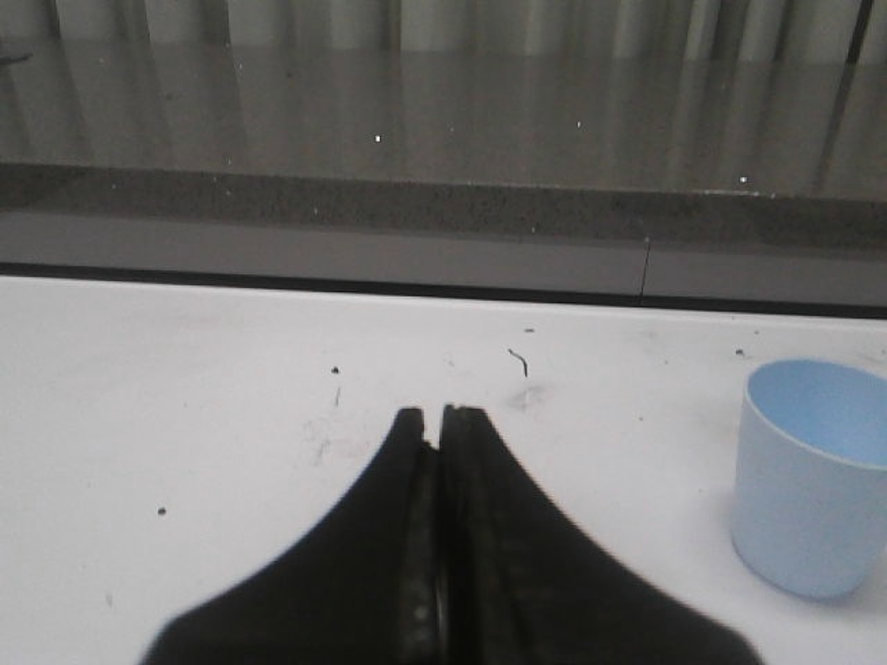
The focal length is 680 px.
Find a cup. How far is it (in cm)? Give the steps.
Pixel: (808, 520)
Opposite edges: (808, 359), (808, 596)
Size in pixels = 596 - 359 = 237 px
Real size ~ 10.4 cm
Distance from the camera = focal length * real size / size in pixels = 680 * 10.4 / 237 = 29.8 cm
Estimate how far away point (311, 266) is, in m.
0.556
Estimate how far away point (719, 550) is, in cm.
32.3
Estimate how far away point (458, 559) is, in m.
0.089
